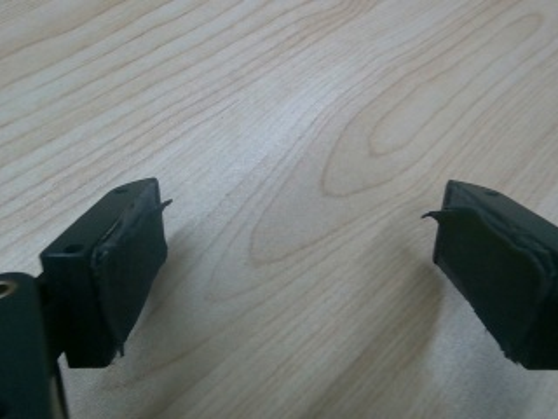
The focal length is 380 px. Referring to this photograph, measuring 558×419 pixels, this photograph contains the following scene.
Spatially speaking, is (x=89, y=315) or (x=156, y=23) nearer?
(x=89, y=315)

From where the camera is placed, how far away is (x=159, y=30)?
13.7 centimetres

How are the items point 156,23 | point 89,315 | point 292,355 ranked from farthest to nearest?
point 156,23 > point 292,355 > point 89,315

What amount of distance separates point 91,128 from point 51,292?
7.0 cm

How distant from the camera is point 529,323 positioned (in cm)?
6.6

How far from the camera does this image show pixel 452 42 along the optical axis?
14.6 cm

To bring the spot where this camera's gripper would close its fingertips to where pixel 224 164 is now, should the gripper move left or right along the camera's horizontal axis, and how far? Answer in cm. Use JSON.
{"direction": "left", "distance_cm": 2.5}

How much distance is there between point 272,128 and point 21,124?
0.258 ft

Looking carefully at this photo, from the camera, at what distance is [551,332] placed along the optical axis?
66mm

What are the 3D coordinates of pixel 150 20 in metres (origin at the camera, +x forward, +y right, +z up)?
(0.139, -0.048, 0.071)

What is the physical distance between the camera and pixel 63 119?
4.62 inches

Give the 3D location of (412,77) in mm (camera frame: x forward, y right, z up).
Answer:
(136, 48, 47)

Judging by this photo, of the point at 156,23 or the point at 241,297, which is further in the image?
the point at 156,23

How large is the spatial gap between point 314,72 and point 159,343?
0.101 m

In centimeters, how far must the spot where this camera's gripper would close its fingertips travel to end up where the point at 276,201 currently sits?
1.3

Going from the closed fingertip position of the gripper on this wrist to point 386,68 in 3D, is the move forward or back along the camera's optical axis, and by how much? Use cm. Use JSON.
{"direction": "forward", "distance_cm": 2.5}

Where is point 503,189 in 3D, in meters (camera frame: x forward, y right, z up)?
(0.119, 0.070, 0.006)

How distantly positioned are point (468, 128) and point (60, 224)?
0.430 ft

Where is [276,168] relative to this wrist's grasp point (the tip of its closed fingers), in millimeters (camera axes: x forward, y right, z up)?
(3, -9, 19)

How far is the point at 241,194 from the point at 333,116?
42 millimetres

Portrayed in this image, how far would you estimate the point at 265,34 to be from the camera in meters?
0.140

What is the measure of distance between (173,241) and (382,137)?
0.074 meters

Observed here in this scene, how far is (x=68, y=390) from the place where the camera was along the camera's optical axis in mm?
86

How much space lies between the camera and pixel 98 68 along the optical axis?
12.7cm

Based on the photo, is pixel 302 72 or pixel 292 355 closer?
pixel 292 355

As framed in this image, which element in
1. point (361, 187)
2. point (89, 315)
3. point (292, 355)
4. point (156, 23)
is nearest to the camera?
point (89, 315)

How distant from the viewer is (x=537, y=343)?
67mm
